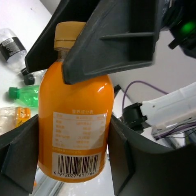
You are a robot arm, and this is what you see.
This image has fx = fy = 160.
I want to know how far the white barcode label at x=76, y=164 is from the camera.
11.1 cm.
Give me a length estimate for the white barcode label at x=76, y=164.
3.5 cm.
